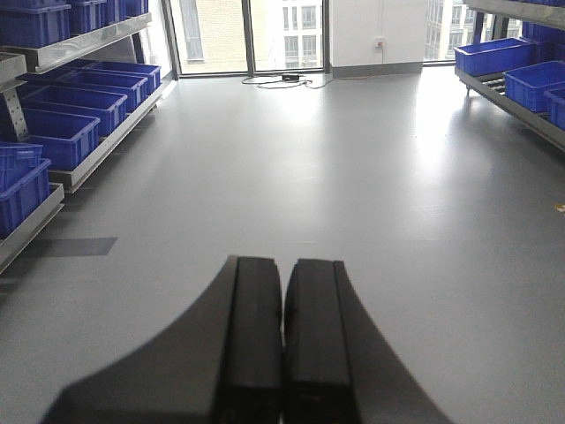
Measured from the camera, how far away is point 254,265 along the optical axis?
0.390ft

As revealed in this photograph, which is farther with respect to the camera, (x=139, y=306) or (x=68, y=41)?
(x=68, y=41)

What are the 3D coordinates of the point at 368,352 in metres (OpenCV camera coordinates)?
(0.019, 0.032, 0.088)

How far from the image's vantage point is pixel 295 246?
1747 millimetres

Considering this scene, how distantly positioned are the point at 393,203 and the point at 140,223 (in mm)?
1150

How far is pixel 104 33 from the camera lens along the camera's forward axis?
2463mm

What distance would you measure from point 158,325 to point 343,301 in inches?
55.35

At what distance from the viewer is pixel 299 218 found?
193.6 centimetres

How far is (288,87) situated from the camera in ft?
12.698

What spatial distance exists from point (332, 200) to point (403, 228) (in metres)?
0.371

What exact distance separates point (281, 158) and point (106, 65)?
1568 millimetres

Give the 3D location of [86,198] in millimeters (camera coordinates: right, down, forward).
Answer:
(-952, 32, 2211)

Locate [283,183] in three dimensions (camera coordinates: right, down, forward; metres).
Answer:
(0.048, -0.045, 2.257)

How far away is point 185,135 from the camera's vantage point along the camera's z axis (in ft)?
9.739

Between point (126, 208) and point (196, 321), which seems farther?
point (126, 208)

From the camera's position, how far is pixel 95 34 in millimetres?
2352

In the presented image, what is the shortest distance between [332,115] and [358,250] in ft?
5.417

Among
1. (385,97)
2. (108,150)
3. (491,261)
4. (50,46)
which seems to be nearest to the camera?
(491,261)

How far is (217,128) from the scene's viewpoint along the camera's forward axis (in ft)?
10.032

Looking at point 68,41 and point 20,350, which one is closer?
point 20,350

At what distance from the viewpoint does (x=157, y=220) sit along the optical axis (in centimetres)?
198.9

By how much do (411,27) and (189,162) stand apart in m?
2.329

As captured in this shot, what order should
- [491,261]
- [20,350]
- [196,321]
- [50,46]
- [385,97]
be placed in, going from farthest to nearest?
[385,97] → [50,46] → [491,261] → [20,350] → [196,321]
